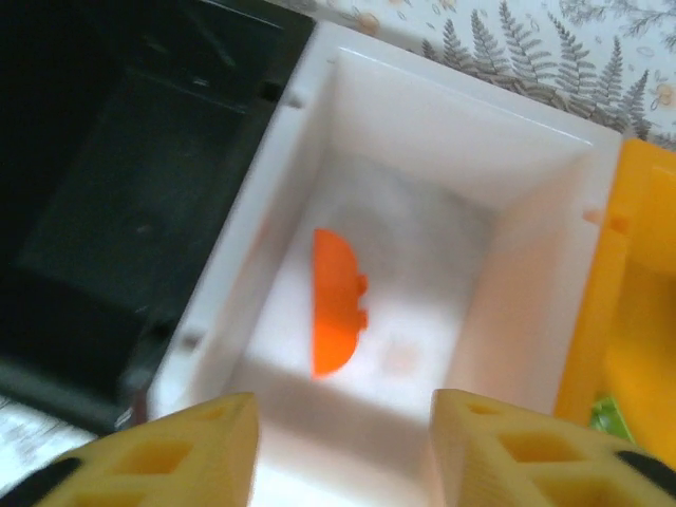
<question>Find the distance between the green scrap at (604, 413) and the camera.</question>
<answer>7 inches</answer>
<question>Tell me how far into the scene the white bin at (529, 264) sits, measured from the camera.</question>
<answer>7 inches</answer>
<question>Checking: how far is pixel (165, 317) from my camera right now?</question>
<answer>5 inches</answer>
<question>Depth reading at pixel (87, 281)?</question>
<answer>8 inches</answer>
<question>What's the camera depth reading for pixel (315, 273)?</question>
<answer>7 inches</answer>
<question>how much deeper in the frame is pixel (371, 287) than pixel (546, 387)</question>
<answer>3 inches</answer>
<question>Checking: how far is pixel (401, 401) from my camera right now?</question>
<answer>8 inches</answer>
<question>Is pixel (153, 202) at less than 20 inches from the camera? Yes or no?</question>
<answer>Yes</answer>
